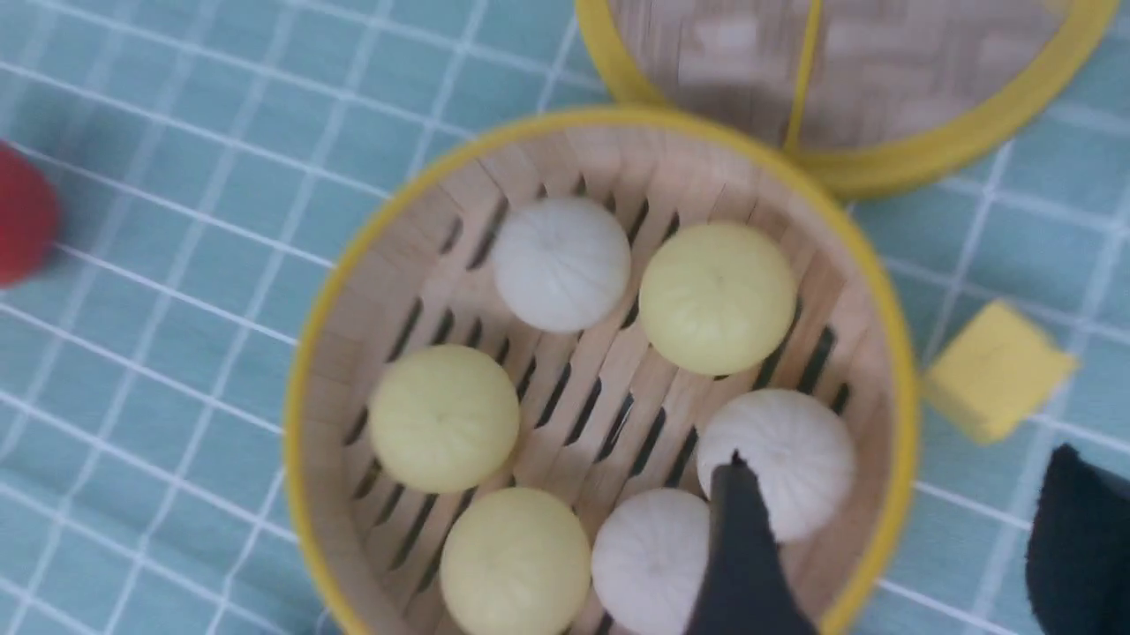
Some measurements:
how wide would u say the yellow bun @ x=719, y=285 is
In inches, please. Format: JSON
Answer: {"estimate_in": 2.2}
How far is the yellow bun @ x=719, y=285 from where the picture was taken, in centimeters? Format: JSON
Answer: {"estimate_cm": 28.4}
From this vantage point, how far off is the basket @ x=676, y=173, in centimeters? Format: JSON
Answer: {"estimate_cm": 31.3}
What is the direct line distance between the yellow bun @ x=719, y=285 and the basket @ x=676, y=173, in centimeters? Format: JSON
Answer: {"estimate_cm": 5.6}
